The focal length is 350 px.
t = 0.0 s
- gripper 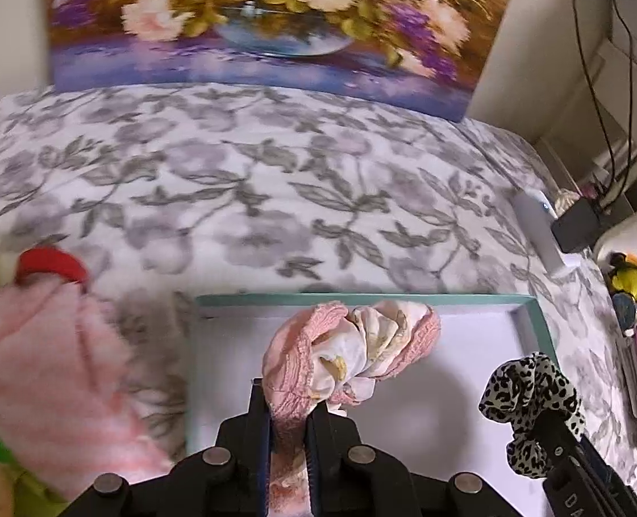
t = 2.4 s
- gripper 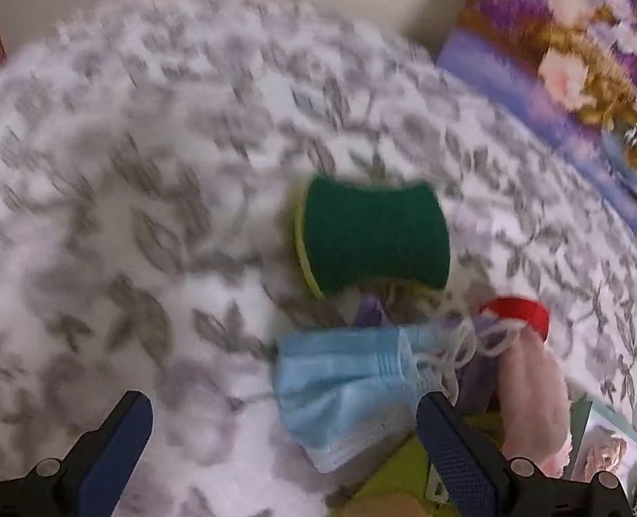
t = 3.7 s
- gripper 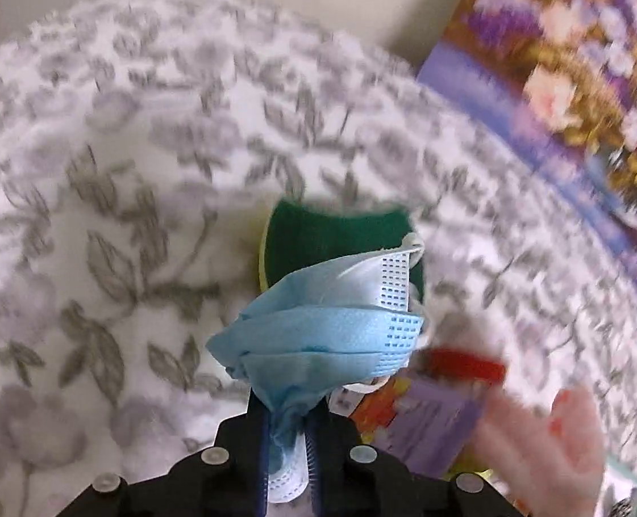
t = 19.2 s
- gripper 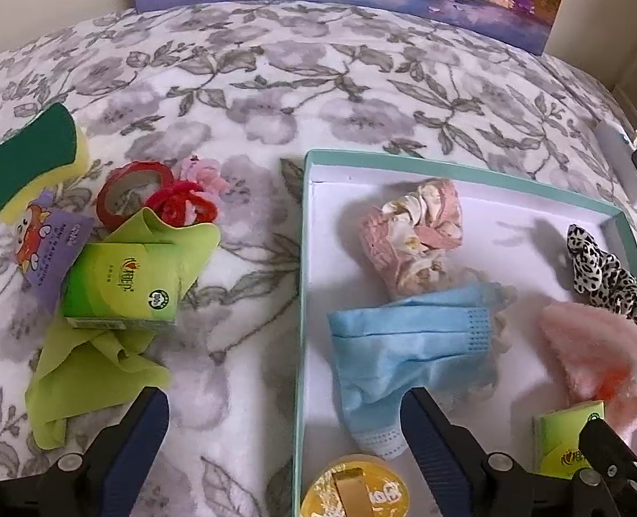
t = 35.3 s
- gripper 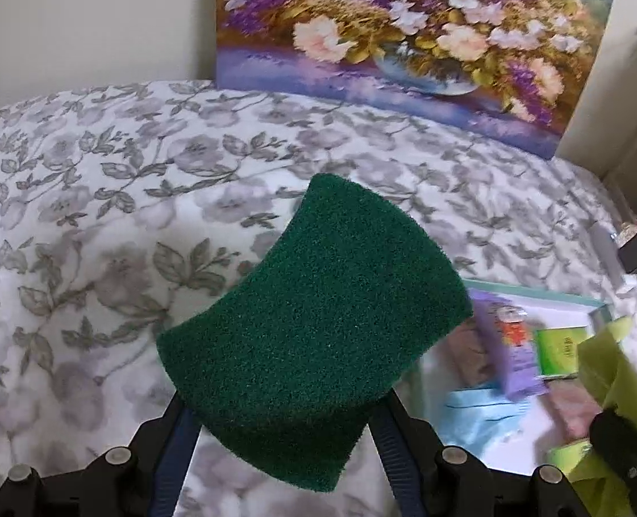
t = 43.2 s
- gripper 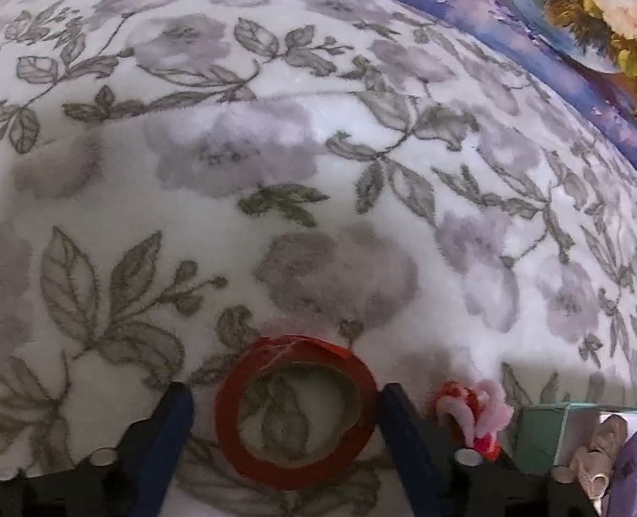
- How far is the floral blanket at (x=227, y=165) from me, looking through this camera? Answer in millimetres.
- 149mm.
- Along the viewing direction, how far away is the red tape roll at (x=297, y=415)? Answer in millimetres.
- 120mm.
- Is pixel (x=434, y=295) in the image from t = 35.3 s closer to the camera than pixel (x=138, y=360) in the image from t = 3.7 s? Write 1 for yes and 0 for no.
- 1
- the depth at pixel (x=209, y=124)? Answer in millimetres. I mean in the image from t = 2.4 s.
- 271mm.
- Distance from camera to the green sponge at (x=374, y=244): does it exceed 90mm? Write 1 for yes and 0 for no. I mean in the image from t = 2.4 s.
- 1
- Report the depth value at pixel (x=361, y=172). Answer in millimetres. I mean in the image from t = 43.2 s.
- 166mm.
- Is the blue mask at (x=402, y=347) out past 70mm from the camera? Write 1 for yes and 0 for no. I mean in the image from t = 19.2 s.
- 1
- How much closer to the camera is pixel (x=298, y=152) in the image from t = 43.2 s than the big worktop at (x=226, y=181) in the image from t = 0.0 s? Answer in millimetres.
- 142mm.
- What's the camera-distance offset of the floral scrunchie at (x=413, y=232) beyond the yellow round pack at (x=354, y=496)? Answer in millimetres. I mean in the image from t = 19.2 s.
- 54mm.
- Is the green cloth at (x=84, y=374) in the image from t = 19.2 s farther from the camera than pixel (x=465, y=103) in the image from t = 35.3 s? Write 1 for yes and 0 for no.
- 0
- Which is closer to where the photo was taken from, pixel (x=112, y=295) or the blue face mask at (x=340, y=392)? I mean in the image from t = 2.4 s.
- The blue face mask at (x=340, y=392).
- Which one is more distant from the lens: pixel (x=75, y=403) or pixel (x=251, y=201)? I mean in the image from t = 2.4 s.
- Pixel (x=251, y=201).
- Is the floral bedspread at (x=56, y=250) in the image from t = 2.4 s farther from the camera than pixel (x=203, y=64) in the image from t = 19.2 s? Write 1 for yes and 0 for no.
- 0
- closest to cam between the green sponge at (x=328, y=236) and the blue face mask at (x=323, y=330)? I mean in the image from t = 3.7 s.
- The blue face mask.
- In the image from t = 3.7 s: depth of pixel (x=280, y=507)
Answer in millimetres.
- 159mm.
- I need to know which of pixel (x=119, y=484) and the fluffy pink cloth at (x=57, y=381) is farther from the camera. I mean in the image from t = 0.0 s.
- The fluffy pink cloth at (x=57, y=381).
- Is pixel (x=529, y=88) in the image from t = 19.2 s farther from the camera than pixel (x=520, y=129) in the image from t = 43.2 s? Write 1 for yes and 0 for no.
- 1
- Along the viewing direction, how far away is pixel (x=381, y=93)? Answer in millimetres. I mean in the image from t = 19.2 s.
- 289mm.
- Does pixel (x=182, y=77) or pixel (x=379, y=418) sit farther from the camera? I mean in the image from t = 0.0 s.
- Pixel (x=182, y=77).
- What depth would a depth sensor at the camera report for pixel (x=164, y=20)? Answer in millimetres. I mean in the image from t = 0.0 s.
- 325mm.
